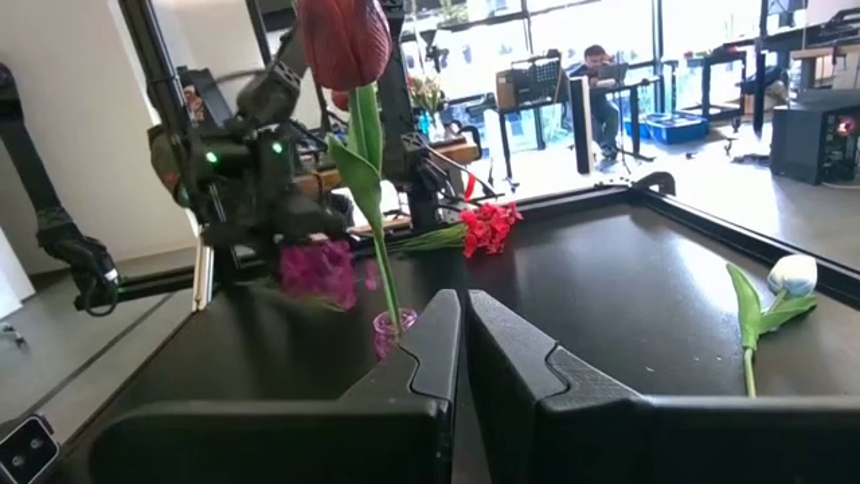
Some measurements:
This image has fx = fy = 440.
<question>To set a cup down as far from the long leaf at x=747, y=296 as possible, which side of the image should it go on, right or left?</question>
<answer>left</answer>
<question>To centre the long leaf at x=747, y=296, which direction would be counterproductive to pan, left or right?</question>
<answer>left</answer>
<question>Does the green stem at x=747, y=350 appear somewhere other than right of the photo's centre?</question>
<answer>no</answer>
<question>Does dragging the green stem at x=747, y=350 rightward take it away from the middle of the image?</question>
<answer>yes</answer>
